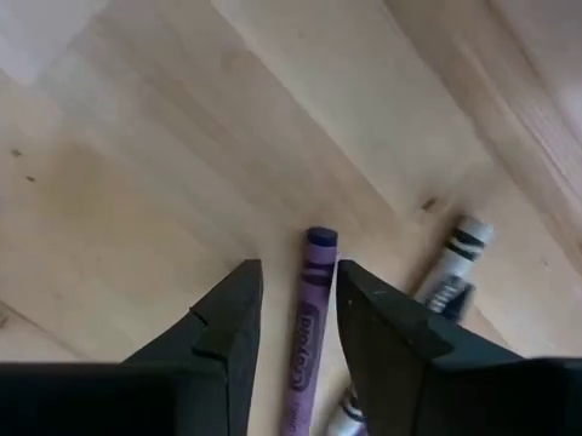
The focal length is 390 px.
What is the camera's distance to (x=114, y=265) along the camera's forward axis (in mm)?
101

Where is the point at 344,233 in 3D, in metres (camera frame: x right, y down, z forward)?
(0.015, 0.004, 0.114)

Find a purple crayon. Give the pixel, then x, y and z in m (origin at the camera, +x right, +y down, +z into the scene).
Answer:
(311,310), at (0.005, 0.026, 0.112)

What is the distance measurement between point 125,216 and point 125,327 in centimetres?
3.2

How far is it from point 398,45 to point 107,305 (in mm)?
103

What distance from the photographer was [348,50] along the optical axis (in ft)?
0.327

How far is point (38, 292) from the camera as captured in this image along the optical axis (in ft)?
0.320

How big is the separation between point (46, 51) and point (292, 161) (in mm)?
62

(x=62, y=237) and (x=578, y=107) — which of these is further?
(x=578, y=107)

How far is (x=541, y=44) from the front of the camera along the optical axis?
0.112 m

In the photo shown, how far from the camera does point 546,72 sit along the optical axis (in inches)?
4.53

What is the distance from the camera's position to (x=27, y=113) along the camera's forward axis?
86mm

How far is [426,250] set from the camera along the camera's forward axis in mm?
123

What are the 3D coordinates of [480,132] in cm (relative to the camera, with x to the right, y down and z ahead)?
(5.4, -2.5, 11.6)

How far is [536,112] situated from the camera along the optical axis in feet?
0.388

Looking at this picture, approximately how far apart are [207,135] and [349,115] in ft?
0.123

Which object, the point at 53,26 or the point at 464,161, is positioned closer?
the point at 53,26

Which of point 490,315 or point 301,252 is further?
point 490,315
